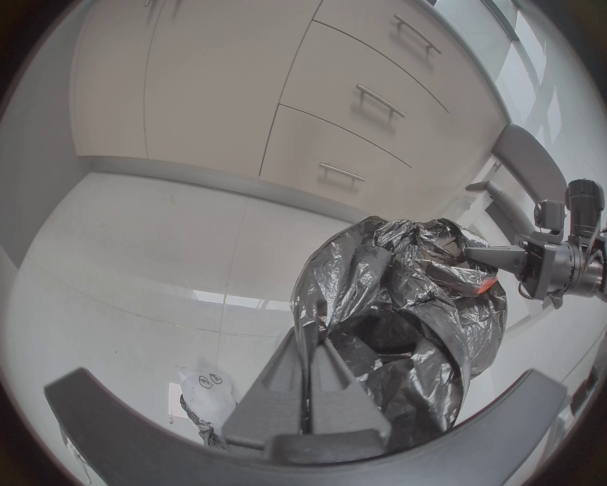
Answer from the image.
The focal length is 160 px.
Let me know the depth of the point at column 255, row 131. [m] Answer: 0.363 m
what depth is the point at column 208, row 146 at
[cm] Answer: 37.3 cm
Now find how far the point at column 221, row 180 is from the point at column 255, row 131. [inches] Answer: 9.3 in
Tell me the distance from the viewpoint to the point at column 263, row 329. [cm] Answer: 31.8 cm
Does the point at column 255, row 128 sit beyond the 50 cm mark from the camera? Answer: No
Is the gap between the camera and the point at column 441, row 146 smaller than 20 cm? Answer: No
